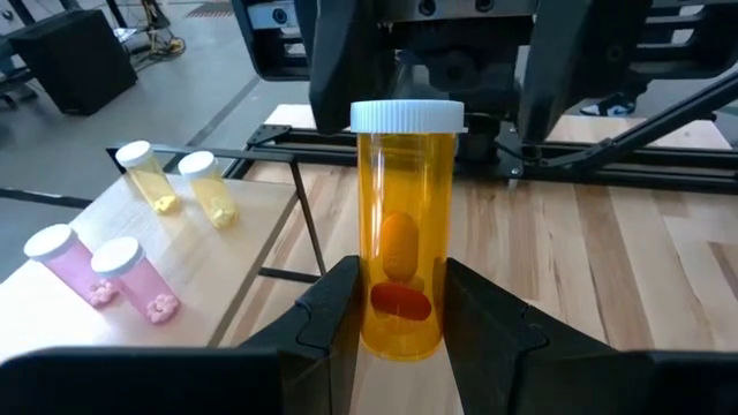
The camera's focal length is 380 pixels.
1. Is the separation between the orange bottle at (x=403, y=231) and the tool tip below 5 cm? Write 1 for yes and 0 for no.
1
